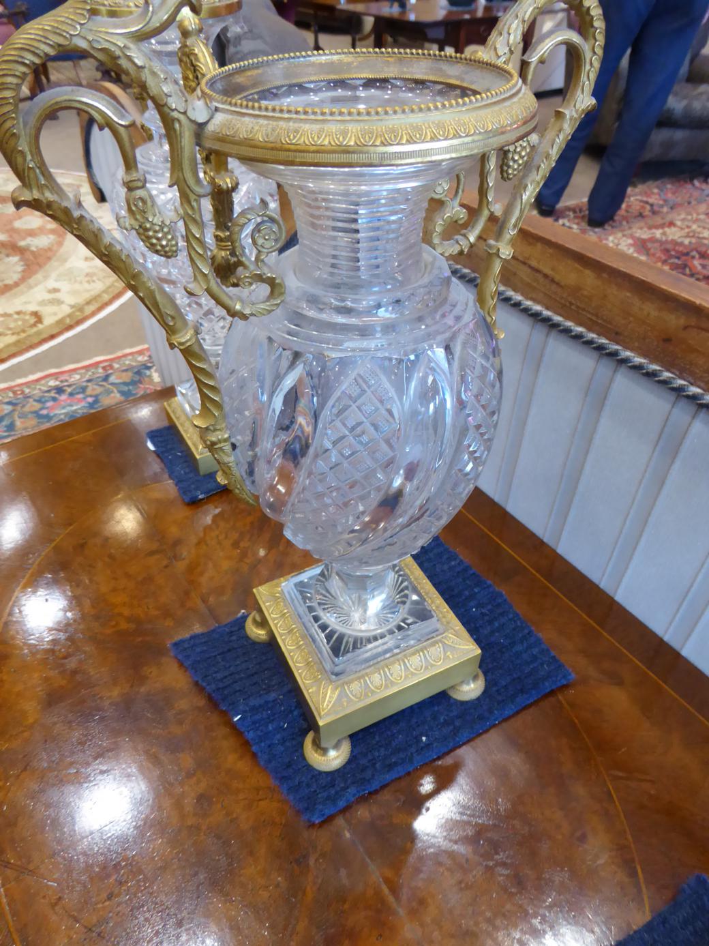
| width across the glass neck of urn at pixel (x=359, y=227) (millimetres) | 66 |
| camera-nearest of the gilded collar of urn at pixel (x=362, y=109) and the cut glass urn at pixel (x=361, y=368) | gilded collar of urn |
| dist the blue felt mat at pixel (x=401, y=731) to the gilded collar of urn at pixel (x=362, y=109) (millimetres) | 404 |
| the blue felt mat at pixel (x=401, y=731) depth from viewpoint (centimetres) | 59.0 |
